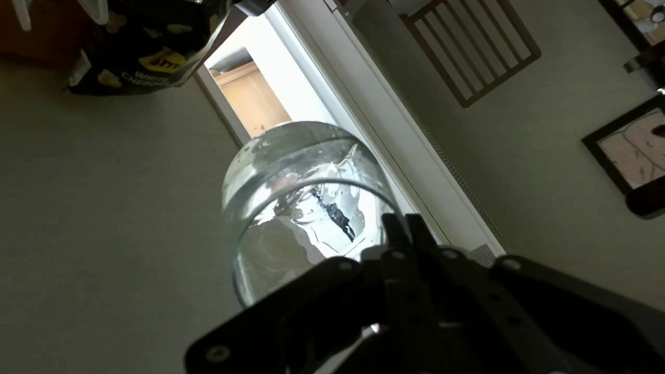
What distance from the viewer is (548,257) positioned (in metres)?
1.687

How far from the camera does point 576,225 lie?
5.325ft

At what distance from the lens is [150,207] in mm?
373

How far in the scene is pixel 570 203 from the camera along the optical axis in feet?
5.301

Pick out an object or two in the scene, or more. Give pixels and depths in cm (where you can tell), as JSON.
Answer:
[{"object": "snack bag", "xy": [156, 67], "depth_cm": 35.6}, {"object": "clear glass", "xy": [311, 208]}]

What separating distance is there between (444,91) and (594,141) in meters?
0.633

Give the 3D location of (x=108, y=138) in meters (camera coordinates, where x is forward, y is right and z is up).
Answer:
(0.387, -0.230, 0.052)

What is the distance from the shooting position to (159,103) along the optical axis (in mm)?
447

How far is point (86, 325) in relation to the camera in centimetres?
28.7

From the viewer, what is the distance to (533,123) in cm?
161.1

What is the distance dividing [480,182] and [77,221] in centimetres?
165.8

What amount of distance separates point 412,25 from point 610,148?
95.4cm

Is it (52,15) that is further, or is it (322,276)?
(52,15)

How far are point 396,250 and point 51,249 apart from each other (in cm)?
30.2

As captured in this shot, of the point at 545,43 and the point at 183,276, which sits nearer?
the point at 183,276

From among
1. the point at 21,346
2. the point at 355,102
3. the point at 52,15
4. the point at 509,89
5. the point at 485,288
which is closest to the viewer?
the point at 485,288

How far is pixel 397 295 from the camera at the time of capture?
9.8cm

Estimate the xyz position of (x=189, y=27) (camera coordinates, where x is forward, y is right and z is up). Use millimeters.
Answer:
(320, -122, 136)
